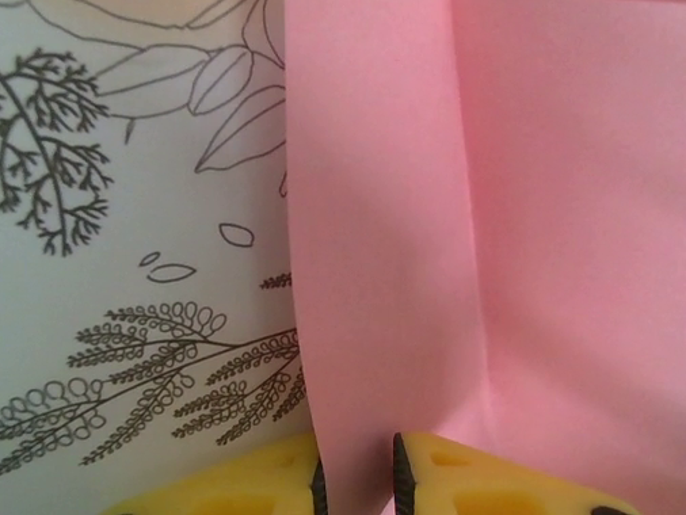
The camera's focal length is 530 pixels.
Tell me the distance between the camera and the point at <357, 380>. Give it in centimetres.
9

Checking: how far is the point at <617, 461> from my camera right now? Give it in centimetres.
10

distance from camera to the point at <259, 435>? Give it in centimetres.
9

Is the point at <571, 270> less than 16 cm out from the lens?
yes

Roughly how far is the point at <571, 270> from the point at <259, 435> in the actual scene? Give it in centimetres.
6

